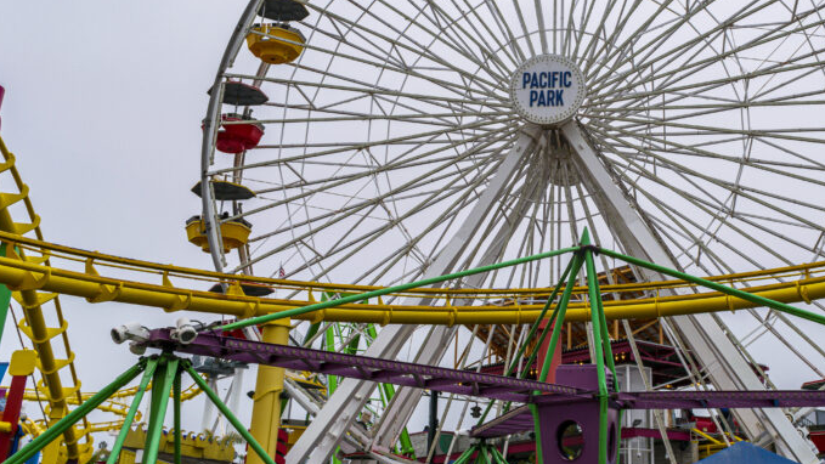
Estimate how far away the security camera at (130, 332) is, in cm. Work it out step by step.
Edges: (111, 335), (149, 332)
Actual span ~ 23.8 cm
Apparent span = sqrt((149 - 111)**2 + (335 - 332)**2) = 38 px
Focal length ~ 950 px
Distance = focal length * actual span / apparent span = 950 * 23.8 / 38 = 595.0 cm
